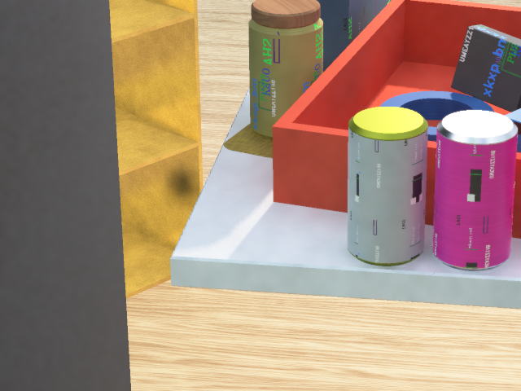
Compared with the jar at <282, 57>, is the can at <474, 190> farther from the camera?
A) No
B) Yes
A)
What's the distance from my viewpoint to the spot at pixel <384, 253>?
A) 0.84 meters
B) 2.10 meters
C) 1.33 meters
C)
Check whether the distance from the camera to the spot at pixel <487, 155> is below 2 meters.
A) Yes
B) No
A)
Of the spot at pixel <277, 116> and the spot at pixel <442, 333>, which is a longer way from the camera?
A) the spot at pixel <442, 333>
B) the spot at pixel <277, 116>
A)
